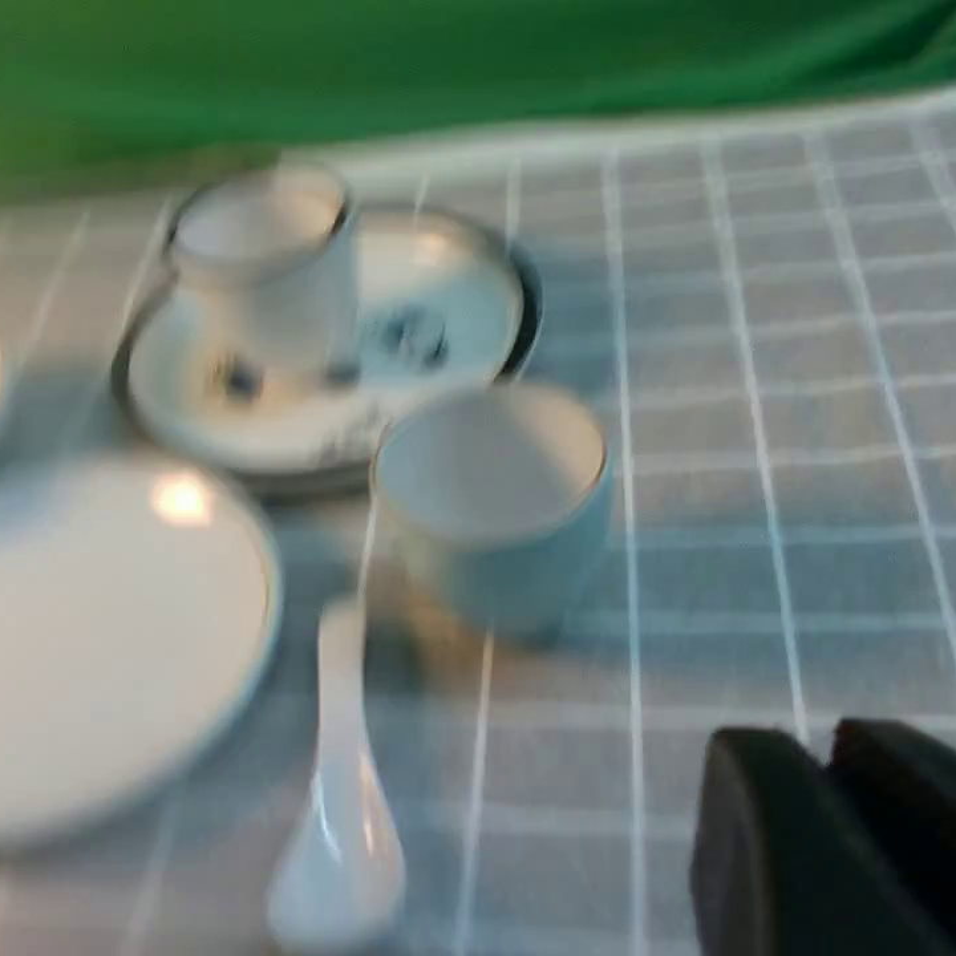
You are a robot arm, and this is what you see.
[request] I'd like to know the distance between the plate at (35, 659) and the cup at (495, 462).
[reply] 184 mm.
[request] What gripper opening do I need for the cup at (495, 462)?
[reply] 70 mm.
